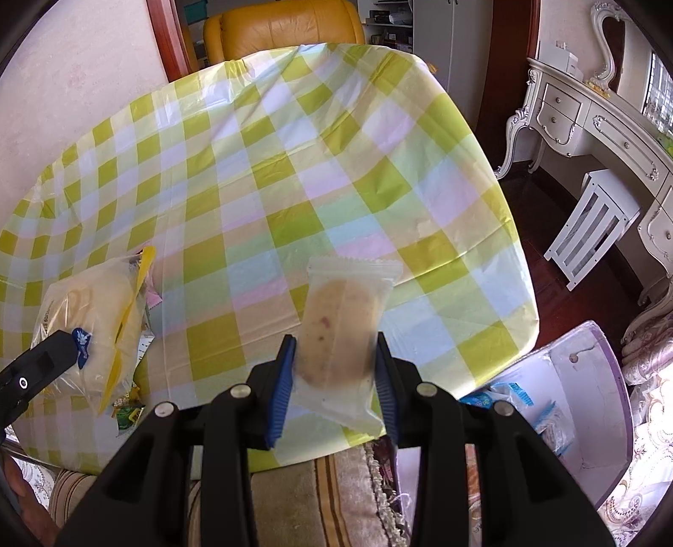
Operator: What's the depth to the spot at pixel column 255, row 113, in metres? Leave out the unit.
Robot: 0.389
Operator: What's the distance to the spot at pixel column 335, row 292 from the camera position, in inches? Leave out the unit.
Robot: 5.3
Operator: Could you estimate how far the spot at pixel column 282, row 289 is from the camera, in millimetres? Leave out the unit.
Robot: 244
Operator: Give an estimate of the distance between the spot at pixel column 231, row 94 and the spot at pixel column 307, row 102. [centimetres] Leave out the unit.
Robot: 18.8
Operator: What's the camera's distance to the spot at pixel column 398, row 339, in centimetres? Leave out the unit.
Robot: 20.8
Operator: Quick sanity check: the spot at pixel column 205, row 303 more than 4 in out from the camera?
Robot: yes
